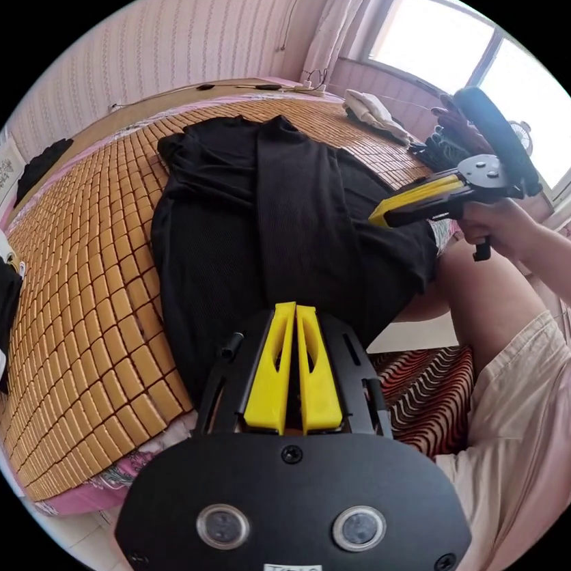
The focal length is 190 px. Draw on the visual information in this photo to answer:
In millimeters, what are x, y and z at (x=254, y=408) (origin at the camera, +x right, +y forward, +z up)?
(-12, 60, -44)

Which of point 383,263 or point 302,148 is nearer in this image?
point 383,263

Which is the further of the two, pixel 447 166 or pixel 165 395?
pixel 447 166

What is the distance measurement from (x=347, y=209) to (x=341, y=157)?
14.8 cm

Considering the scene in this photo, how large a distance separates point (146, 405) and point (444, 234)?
587 millimetres

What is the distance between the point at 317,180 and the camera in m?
0.27

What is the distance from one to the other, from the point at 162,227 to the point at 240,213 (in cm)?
9.8

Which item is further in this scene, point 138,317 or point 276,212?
point 276,212

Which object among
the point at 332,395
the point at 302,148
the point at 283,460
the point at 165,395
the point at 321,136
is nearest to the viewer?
the point at 283,460

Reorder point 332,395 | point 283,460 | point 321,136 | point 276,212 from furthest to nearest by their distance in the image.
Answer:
point 321,136 → point 276,212 → point 332,395 → point 283,460

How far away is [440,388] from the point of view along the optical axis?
6.83 inches

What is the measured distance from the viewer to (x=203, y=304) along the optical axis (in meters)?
0.17

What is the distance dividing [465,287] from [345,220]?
253 mm

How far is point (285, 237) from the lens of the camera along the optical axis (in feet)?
0.71

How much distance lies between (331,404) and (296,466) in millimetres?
28

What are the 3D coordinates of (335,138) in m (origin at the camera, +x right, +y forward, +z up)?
(0.128, 0.433, 0.407)

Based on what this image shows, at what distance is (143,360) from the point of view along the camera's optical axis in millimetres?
146

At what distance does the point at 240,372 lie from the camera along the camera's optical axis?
0.07 meters

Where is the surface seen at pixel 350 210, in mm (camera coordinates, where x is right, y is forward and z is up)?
(92, 256, 109)

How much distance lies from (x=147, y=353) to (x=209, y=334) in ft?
0.22

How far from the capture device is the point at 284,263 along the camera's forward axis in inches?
8.03

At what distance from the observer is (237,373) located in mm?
72

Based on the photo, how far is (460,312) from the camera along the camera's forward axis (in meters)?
0.25
